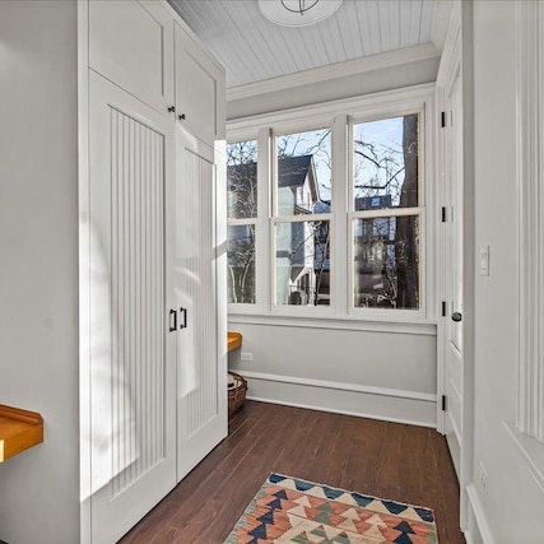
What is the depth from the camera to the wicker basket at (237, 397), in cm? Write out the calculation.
Edge pixels: (233, 372), (231, 417)
Actual size across the line of sight ≈ 39.2 cm
Apparent size = √((233 - 231)² + (417 - 372)²) = 45 px
Focal length ≈ 380 px
Distance from the camera = focal length · actual size / apparent size = 380 · 39.2 / 45 = 331.0 cm
